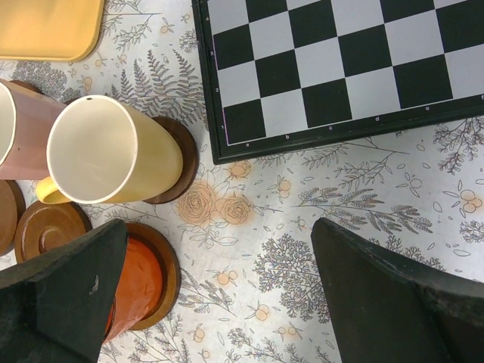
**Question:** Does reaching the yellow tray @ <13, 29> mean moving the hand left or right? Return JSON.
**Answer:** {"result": "left"}

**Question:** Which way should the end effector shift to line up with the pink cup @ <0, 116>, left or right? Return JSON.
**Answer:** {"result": "left"}

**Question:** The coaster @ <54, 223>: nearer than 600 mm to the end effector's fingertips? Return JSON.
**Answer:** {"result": true}

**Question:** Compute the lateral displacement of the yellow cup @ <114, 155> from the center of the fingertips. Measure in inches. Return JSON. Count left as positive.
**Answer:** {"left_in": 3.6}

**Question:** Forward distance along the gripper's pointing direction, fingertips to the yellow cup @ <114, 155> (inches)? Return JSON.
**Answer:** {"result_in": 4.7}

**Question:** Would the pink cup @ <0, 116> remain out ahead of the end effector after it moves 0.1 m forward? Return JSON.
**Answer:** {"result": true}

